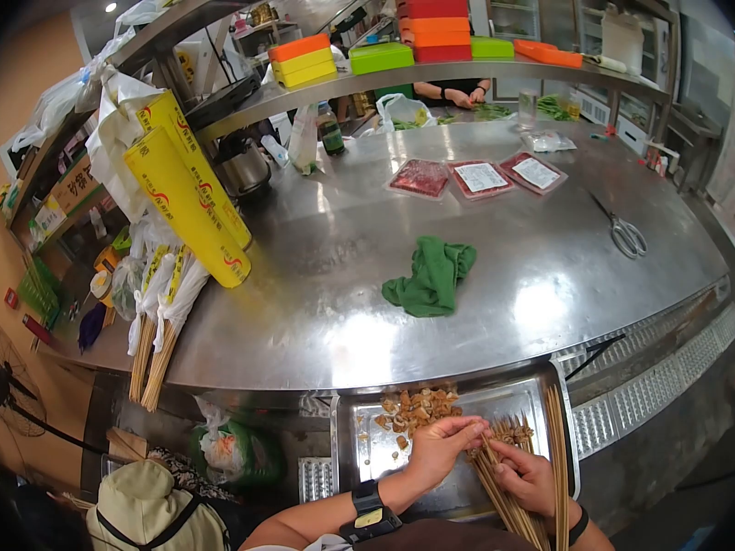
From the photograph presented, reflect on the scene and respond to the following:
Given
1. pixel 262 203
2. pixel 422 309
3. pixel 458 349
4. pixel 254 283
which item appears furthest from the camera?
pixel 262 203

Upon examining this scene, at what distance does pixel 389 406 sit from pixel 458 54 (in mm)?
687

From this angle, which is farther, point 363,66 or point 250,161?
point 250,161

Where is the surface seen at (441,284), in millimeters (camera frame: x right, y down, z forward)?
(111, 14, 417)

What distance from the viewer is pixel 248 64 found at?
2430 mm

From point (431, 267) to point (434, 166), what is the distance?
0.36 m

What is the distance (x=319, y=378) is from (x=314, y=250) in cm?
27.5

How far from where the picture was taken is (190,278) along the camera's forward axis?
21.26 inches

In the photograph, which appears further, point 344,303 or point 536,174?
point 536,174

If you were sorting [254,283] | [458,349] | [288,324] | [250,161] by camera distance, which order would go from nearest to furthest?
[458,349] < [288,324] < [254,283] < [250,161]

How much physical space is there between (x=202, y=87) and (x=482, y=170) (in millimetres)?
848

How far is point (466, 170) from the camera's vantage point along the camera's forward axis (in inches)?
24.79

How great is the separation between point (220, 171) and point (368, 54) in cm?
51.8

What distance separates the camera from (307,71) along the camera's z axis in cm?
47.6

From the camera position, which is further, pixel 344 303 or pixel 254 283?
pixel 254 283

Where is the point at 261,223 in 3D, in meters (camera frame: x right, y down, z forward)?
(-0.282, -0.136, 0.710)

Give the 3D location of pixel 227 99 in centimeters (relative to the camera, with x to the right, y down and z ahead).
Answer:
(-29.9, -36.9, 45.8)

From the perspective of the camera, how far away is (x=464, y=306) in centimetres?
43.8

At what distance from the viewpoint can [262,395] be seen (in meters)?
0.84

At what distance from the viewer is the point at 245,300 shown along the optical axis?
1.803 ft

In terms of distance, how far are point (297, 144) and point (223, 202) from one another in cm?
36.5

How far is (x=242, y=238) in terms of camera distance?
2.046ft

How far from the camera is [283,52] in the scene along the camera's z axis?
0.42 m
